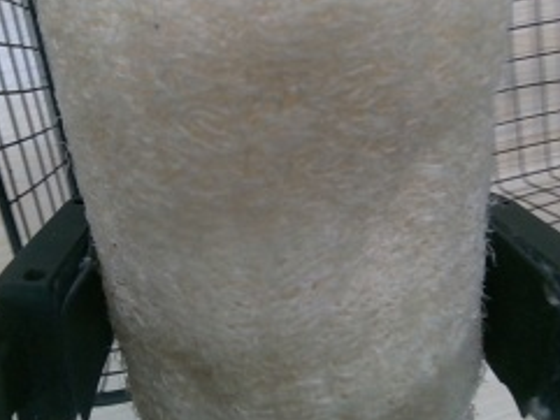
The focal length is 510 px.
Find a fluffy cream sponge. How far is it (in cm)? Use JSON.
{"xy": [275, 40], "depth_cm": 5.0}
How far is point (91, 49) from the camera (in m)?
0.06
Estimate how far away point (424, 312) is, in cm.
6.4
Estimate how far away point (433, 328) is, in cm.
6.6
